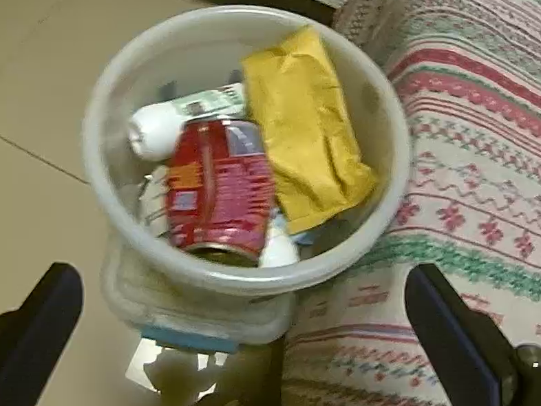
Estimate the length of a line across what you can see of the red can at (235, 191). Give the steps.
Actual size ≈ 6.1 cm
Endpoints: (167, 189), (273, 193)
Size in the image = √((273 − 167)² + (193 − 189)²) = 106 px
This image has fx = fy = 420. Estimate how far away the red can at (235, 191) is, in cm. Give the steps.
Distance = focal length × actual size / size in the image = 420 × 6.1 / 106 = 24.2 cm
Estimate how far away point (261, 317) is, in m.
0.35
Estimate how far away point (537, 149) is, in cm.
24.4
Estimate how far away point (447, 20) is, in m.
0.29
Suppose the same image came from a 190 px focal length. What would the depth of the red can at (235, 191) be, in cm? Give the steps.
Distance = focal length × actual size / size in the image = 190 × 6.1 / 106 = 10.9 cm
